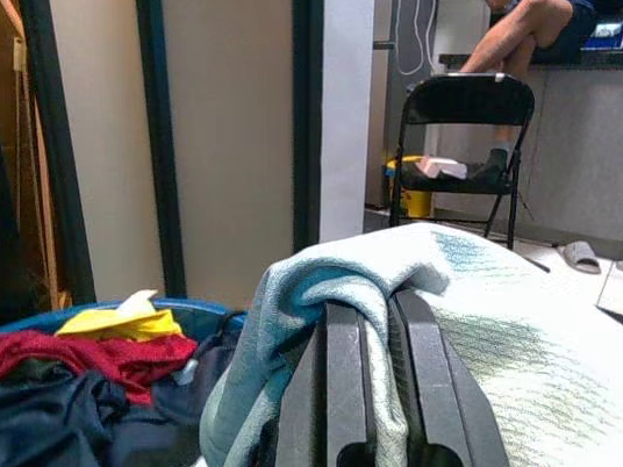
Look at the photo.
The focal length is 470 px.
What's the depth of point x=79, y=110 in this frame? About 0.789 metres
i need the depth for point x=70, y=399 About 0.326 metres
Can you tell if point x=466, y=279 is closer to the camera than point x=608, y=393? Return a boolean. False
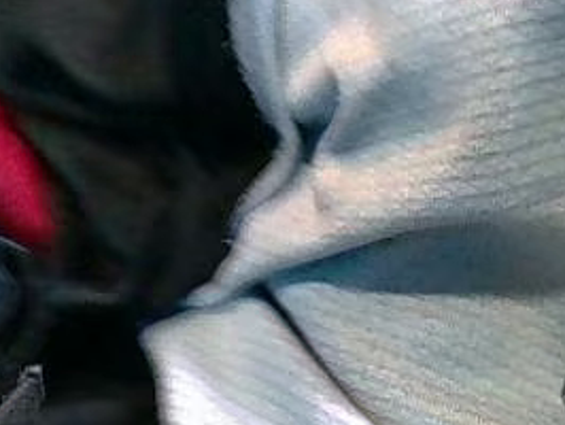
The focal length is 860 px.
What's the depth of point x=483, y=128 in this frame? About 0.108 metres
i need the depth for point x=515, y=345 About 0.114 metres
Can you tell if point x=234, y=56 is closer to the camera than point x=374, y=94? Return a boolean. False
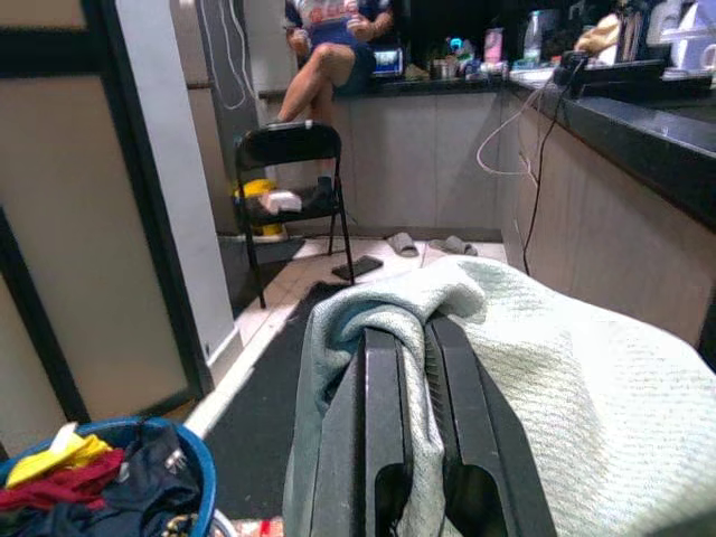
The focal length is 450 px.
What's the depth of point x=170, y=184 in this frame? About 1.268 metres
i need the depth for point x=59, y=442 About 0.603 metres
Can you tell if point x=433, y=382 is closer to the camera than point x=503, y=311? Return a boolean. True
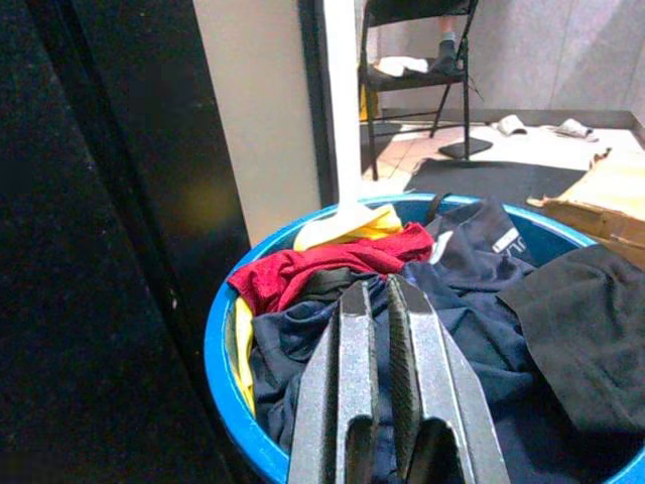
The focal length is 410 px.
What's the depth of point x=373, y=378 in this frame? About 0.076 metres
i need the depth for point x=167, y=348 About 0.287 metres
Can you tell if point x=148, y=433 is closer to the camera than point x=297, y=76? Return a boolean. True
